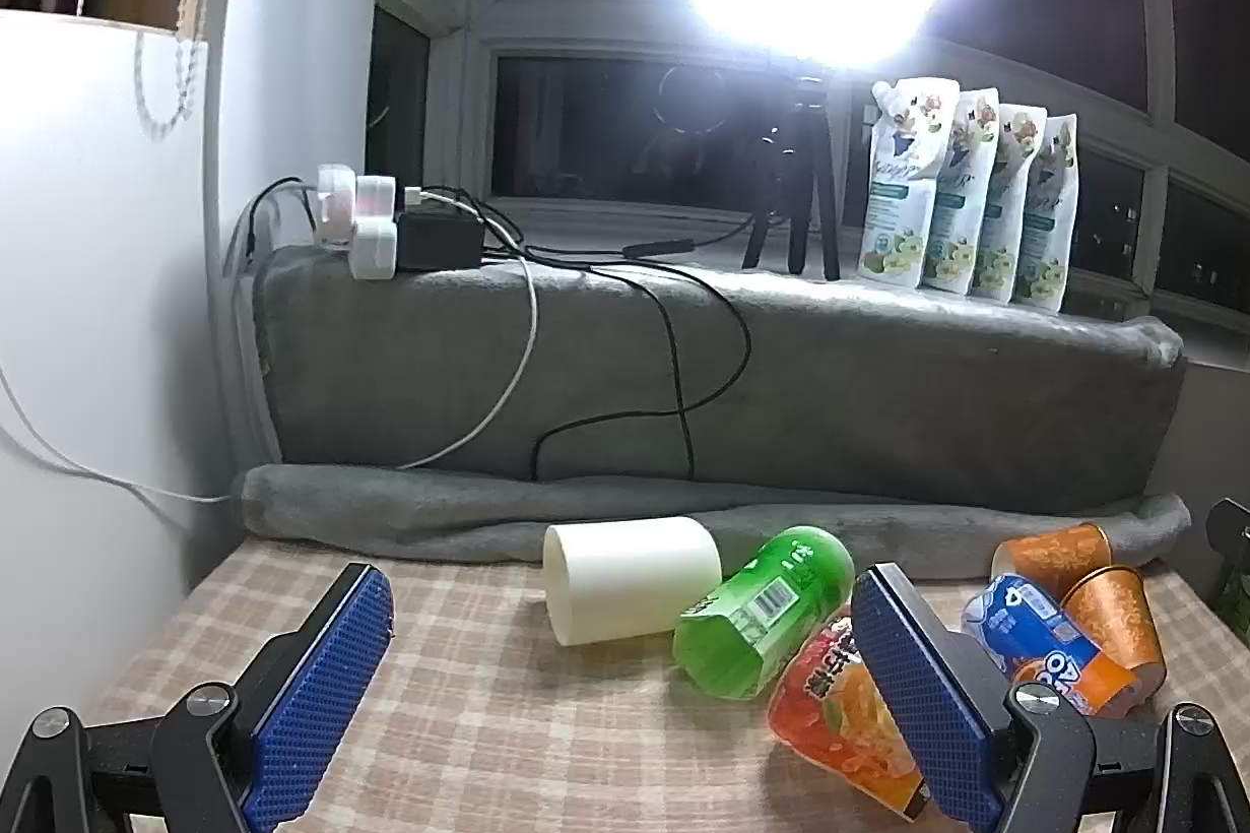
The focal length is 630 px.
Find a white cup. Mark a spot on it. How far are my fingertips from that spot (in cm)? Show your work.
Where the fingertips would meet: at (621, 561), depth ≈ 13.1 cm
White cup: at (625, 576), depth ≈ 34.0 cm
Forward = object depth − fingertip depth = 34.0 − 13.1 = 20.9 cm
Right of the fingertips ≈ 0.2 cm
Down from the fingertips ≈ 6.5 cm
Total distance = √(forward² + right² + down²) = √(20.9² + 0.2² + 6.5²) = 21.9 cm
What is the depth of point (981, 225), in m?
0.551
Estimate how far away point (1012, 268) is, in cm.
56.7
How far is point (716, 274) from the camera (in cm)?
44.9
